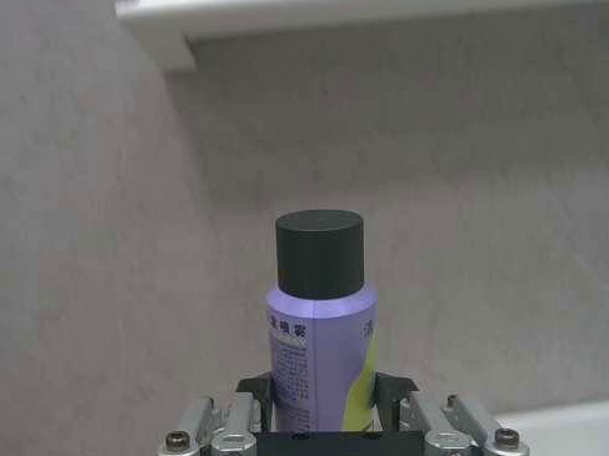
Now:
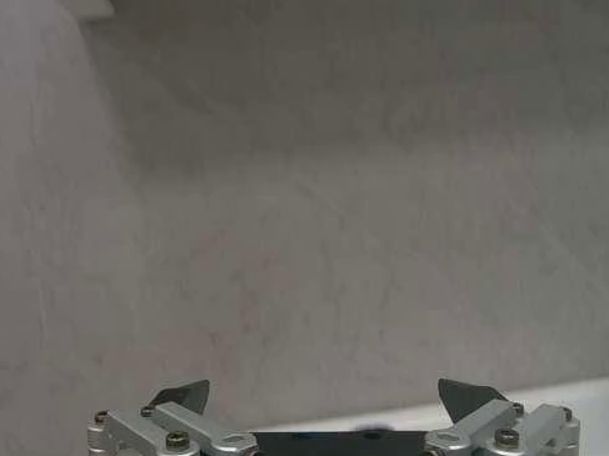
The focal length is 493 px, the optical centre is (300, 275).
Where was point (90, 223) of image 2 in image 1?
[166, 250]
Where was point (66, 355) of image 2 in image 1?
[140, 369]
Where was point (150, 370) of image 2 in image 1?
[215, 384]
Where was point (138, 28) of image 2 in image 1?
[215, 79]
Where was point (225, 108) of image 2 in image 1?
[290, 148]
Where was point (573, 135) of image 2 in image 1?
[603, 172]
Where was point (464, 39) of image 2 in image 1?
[504, 87]
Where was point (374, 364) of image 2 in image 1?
[420, 380]
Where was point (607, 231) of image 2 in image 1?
out of view
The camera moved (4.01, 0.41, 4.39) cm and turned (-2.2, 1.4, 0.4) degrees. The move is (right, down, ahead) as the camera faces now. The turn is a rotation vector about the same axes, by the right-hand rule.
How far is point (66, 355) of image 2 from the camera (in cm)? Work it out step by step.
Match in image 1: (140, 369)
Lens distortion: small
With the camera's turn undone = (140, 369) rotated by (2.2, -1.4, -0.4) degrees = (128, 351)
Shift in x = 128 - 66 = 62 px
Pixels from centre = 128 - 300 = -172 px
Depth = (focal length · move right - pixels from centre · move ahead) / shift = (493 · 4.01 - (-172) · 4.39) / 62 = (1976.93 - (-755.08)) / 62 = 2732.01 / 62 = 44.1 cm
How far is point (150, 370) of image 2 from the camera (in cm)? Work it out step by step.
Match in image 1: (215, 384)
Lens distortion: small
With the camera's turn undone = (215, 384) rotated by (2.2, -1.4, -0.4) degrees = (204, 365)
Shift in x = 204 - 150 = 54 px
Pixels from centre = 204 - 300 = -96 px
Depth = (focal length · move right - pixels from centre · move ahead) / shift = (493 · 4.01 - (-96) · 4.39) / 54 = (1976.93 - (-421.44)) / 54 = 2398.37 / 54 = 44.4 cm
